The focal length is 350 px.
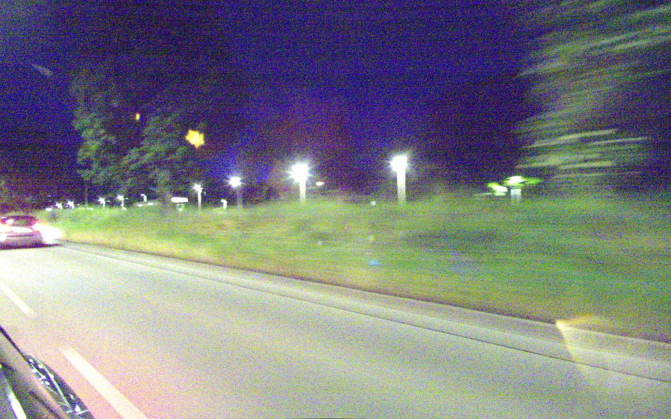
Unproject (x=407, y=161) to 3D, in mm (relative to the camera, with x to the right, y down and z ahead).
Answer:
(6531, -3858, 29418)

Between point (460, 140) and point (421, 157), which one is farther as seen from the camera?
point (421, 157)

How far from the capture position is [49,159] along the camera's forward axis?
40295 millimetres

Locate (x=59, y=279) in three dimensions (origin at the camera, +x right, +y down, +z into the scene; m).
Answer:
(-6.38, 1.63, 8.21)

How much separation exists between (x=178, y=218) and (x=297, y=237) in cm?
931

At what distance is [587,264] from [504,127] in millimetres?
20839

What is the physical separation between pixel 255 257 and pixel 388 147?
24612 millimetres

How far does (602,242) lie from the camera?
17.5 feet

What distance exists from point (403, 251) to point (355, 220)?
7.88ft

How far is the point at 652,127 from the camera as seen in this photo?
221 inches

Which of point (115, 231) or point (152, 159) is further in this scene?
point (152, 159)

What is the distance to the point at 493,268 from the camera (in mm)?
5849

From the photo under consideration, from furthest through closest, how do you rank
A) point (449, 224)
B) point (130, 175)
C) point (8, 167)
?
point (8, 167)
point (130, 175)
point (449, 224)

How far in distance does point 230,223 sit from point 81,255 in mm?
5842

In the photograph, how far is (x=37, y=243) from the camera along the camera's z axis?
594 inches

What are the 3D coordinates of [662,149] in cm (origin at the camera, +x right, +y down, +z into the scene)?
(515, -89, 541)

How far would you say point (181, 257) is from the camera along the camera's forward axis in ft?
33.8

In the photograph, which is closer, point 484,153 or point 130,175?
point 130,175

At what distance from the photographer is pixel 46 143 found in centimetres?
4016

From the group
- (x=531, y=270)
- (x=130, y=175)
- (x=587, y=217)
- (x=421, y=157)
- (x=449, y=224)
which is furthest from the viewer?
(x=421, y=157)

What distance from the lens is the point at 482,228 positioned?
6396mm

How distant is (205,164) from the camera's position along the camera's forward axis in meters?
17.1

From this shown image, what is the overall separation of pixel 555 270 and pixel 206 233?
37.5 ft
